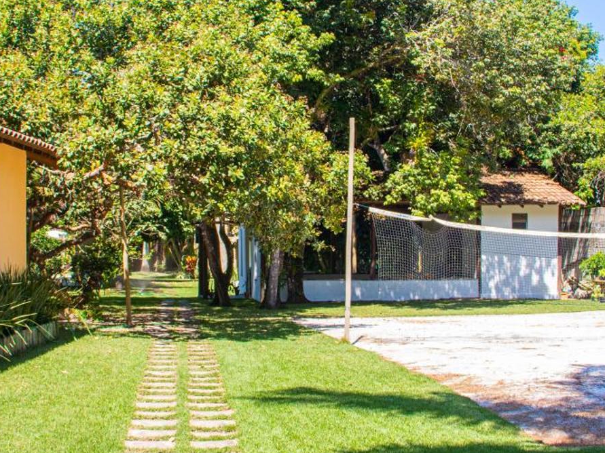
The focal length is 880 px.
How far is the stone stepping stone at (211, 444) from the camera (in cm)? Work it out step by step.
Edge pixels: (190, 445), (238, 443)
Real span ≈ 35.3 cm
Span in pixels = √((238 - 190)² + (445 - 443)²) = 48 px
Distance from the camera = focal length · real span / span in pixels = 880 · 35.3 / 48 = 647.2 cm
